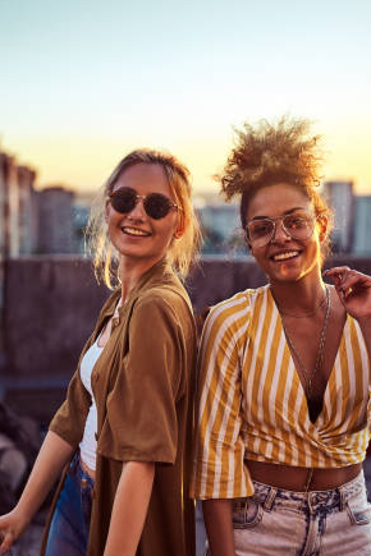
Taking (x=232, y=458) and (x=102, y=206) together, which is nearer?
(x=232, y=458)

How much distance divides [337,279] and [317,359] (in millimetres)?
241

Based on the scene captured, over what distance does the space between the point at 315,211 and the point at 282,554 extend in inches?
38.6

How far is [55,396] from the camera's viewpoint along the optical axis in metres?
6.66

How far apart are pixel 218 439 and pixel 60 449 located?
0.65m

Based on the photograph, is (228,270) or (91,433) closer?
(91,433)

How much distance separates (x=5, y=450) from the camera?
15.4 ft

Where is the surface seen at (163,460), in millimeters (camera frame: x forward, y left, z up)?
(1597, 55, -450)

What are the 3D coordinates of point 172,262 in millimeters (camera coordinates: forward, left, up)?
(2138, 44, 50)

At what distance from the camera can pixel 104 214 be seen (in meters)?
2.28

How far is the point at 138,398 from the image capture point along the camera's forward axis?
163cm

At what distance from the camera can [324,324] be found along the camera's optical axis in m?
1.93

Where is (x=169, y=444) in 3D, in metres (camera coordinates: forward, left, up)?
(1.62, 0.04, -0.41)

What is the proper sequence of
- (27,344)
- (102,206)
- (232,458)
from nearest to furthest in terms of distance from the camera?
(232,458) < (102,206) < (27,344)

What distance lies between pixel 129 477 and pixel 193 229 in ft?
3.38

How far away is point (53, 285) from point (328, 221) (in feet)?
17.0

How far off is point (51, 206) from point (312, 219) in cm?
3186

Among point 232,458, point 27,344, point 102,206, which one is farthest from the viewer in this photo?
point 27,344

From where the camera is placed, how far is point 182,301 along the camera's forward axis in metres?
1.85

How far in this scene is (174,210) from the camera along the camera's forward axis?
6.80ft

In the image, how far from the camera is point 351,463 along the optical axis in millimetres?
1860

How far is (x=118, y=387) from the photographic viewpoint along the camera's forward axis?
167cm

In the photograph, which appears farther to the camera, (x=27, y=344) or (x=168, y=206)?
(x=27, y=344)
